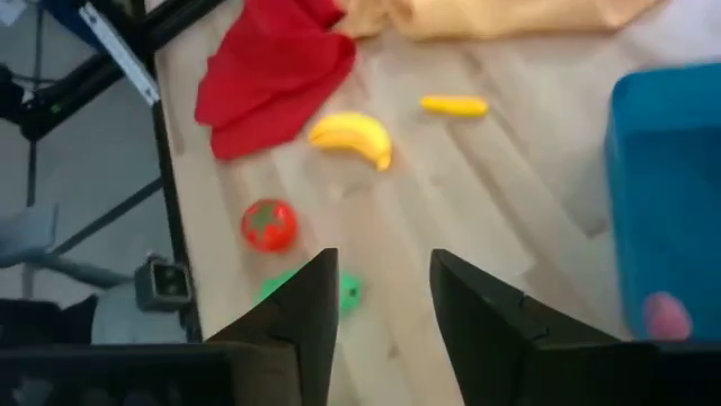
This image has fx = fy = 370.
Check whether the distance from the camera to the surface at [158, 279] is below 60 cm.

Yes.

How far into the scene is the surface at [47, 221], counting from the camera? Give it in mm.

700 mm.

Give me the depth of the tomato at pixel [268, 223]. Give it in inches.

13.6 in.

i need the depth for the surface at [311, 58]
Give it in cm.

41.9 cm.

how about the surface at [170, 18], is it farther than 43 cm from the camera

Yes.

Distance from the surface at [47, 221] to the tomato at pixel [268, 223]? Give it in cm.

62.5 cm.

